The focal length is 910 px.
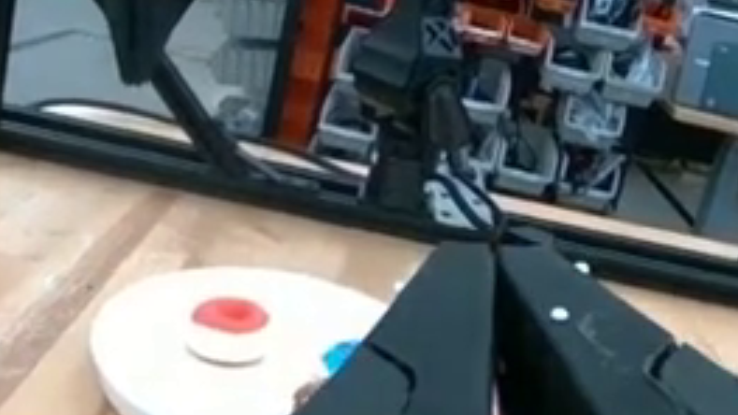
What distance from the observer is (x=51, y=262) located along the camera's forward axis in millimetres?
590

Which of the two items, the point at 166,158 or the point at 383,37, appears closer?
the point at 383,37

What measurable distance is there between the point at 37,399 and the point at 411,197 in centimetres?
38.3

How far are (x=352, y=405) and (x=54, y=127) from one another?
2.574 ft

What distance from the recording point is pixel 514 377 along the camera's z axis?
0.090m

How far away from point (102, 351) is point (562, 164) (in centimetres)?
184.9

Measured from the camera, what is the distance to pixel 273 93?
259.8cm

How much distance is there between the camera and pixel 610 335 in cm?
7.7

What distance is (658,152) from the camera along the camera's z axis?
2.466m

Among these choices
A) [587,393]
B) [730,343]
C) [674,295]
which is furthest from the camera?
[674,295]

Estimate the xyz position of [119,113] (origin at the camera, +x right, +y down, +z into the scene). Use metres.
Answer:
(-0.243, -0.093, 0.887)

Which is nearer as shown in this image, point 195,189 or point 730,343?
point 730,343

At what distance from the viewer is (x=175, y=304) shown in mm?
532

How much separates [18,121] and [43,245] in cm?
22.6

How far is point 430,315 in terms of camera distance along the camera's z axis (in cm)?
8.2

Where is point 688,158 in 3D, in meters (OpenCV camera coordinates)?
(0.888, -0.138, 2.483)

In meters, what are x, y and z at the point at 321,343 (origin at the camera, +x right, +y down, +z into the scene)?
(-0.027, 0.076, 0.532)

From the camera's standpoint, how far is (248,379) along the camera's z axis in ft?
1.592

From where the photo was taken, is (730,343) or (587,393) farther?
(730,343)

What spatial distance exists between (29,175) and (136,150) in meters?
0.091

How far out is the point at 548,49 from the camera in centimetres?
217.8

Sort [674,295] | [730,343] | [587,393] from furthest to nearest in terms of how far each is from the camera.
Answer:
[674,295], [730,343], [587,393]

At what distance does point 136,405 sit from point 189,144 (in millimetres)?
414
